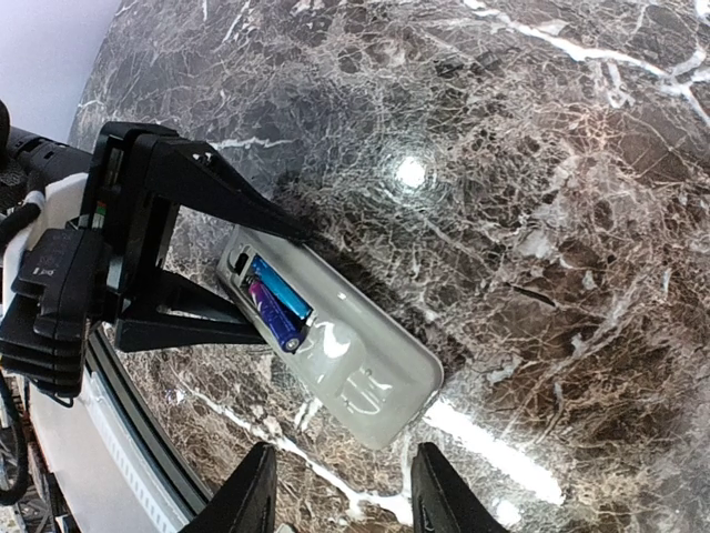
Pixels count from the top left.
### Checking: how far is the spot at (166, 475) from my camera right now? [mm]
about 271 millimetres

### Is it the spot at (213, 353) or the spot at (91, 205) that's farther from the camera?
the spot at (213, 353)

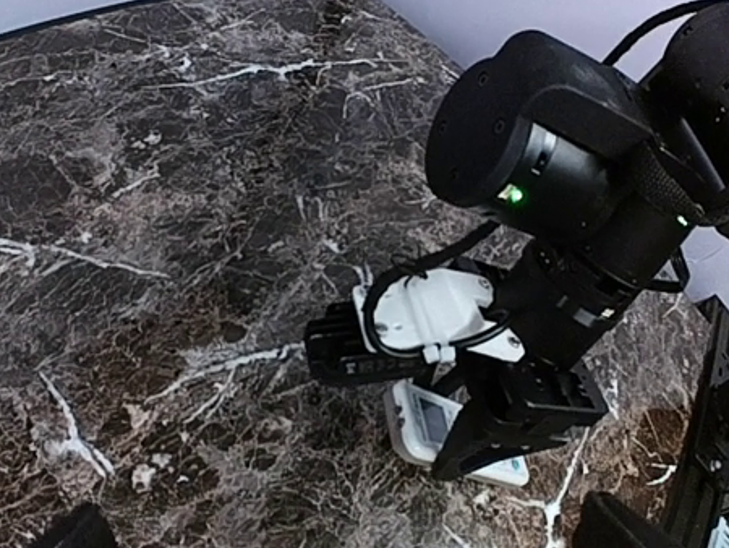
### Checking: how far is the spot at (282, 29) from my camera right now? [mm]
about 565 millimetres

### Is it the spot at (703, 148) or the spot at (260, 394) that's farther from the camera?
the spot at (260, 394)

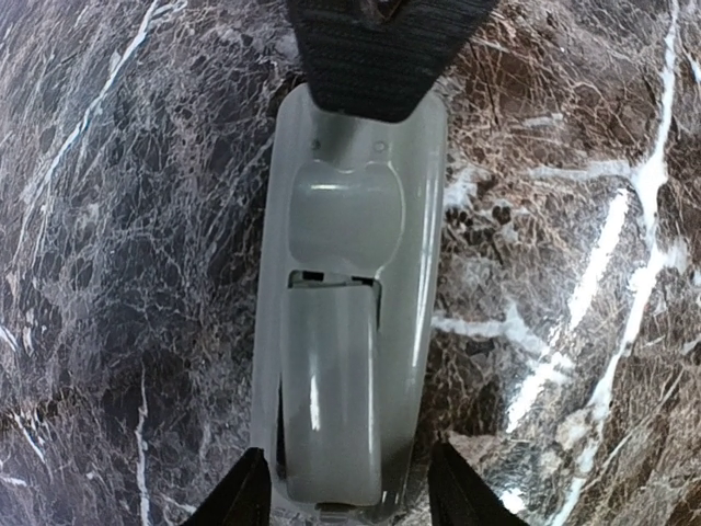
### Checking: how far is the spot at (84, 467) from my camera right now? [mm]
about 147 millimetres

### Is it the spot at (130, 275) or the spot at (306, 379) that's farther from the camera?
the spot at (130, 275)

